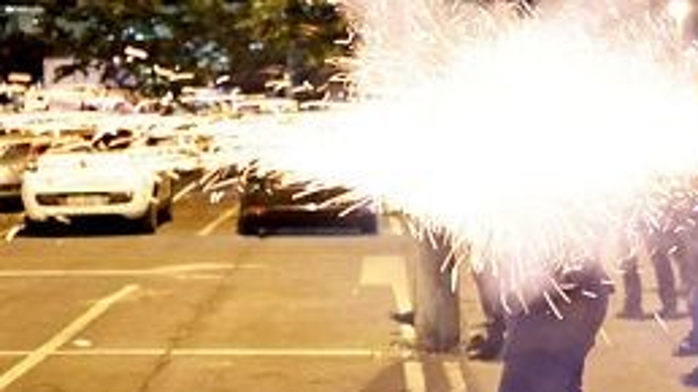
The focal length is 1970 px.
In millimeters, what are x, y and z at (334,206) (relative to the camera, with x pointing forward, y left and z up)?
(26094, 192, -143)

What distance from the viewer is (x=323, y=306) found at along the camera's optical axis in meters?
17.4

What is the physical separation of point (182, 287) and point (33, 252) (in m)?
5.04

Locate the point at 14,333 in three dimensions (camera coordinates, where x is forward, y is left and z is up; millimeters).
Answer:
(15802, 2621, -1090)

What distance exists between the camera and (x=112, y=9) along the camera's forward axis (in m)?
59.5

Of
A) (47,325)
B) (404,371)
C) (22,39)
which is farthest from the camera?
(22,39)

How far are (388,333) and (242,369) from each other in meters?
2.02

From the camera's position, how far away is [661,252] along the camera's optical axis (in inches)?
614

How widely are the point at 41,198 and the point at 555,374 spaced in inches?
757

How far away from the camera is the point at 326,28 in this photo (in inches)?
1275

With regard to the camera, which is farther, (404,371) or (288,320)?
(288,320)

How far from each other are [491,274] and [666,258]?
7017mm

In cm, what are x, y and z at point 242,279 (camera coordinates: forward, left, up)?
(2004, 107, -85)

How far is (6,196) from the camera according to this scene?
3558cm

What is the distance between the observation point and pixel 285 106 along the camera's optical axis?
2300 centimetres

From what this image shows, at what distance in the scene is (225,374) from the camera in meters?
13.4

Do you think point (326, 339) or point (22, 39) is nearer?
point (326, 339)

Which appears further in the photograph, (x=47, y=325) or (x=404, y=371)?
(x=47, y=325)

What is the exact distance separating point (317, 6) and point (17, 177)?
6363mm

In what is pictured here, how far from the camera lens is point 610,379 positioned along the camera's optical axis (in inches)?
501

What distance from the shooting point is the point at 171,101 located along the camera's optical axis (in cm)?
3425

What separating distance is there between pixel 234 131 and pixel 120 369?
26.6ft

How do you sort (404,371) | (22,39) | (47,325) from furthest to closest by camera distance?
(22,39) → (47,325) → (404,371)
